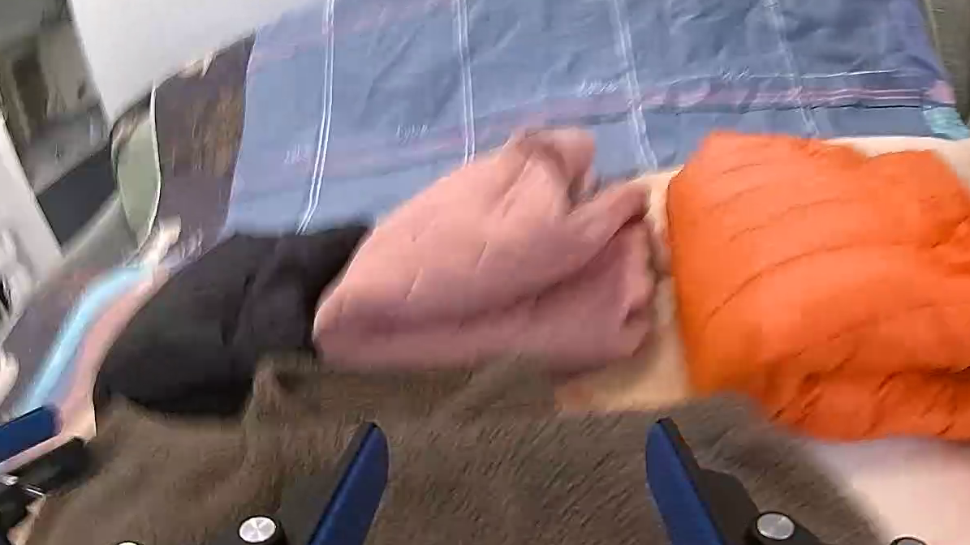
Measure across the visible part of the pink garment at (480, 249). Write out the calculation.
Physical size ≈ 21.4 cm
Endpoints: (359, 249), (650, 249)
Apparent size = 650 − 359 = 291 px
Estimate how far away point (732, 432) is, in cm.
18.2
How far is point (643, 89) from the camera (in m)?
0.806
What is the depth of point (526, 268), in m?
0.292
